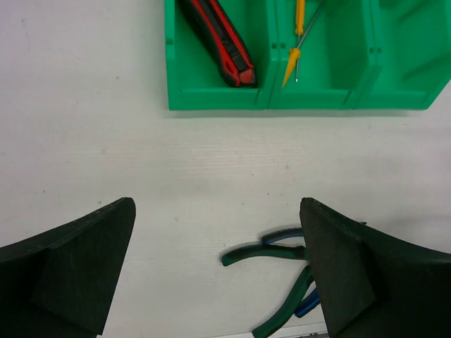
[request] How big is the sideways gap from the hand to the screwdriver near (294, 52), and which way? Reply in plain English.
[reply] The lateral move that lines the hand up with the screwdriver near (294, 52) is 9.7 cm to the right.
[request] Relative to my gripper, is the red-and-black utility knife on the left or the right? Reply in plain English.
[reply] From the hand's current position, the red-and-black utility knife is to the left.
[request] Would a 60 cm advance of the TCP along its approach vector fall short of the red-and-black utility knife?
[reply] no
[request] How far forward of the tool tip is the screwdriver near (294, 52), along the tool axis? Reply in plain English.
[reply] To be level with the screwdriver near (294, 52), the gripper must still advance 27.5 cm.
